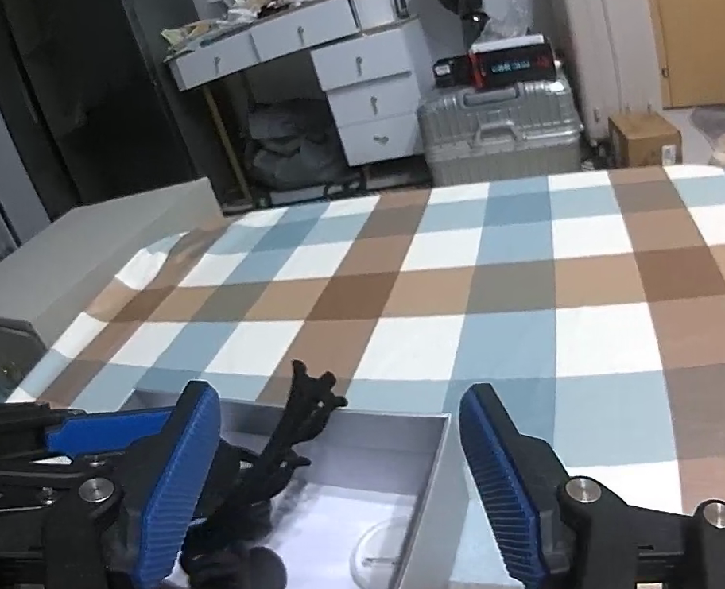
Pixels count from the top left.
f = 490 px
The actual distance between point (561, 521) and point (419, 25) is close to 195.7 cm.
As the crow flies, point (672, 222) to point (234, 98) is 207.5 cm.
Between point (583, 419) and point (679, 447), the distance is 5.5 cm.
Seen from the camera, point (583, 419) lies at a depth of 23.2 cm.
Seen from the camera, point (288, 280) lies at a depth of 45.3 cm.
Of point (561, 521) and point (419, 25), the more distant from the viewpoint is point (419, 25).
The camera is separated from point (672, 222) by 34.6 cm.
